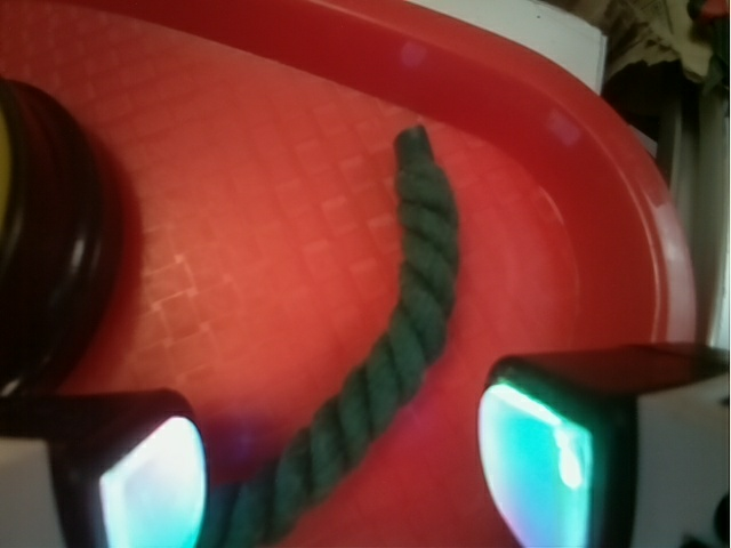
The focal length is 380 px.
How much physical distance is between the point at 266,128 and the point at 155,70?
3.5 centimetres

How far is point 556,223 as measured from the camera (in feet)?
0.297

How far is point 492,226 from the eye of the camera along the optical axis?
0.089 meters

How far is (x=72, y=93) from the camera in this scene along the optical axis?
0.091 meters

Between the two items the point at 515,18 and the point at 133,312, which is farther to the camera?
the point at 515,18

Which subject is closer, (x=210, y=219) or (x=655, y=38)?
(x=210, y=219)

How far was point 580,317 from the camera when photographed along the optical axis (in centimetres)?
8.5

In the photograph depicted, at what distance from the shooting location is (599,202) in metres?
0.083

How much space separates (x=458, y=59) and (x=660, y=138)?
0.074 metres

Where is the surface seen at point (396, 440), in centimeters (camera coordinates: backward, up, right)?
(-7.7, -3.3, 1.0)

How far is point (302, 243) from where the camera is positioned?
0.280 feet

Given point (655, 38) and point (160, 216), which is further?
point (655, 38)

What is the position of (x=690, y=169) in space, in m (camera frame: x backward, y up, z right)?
(-0.097, 0.031, 0.097)

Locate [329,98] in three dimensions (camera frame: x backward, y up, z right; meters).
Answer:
(-0.094, 0.046, -0.004)

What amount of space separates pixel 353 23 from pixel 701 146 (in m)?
0.100

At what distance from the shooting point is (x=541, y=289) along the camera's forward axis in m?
0.087

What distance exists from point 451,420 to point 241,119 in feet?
0.280

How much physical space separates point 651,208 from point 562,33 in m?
0.071

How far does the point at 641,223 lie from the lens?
3.00 inches

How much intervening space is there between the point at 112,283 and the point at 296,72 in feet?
0.222

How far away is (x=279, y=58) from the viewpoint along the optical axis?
95 millimetres
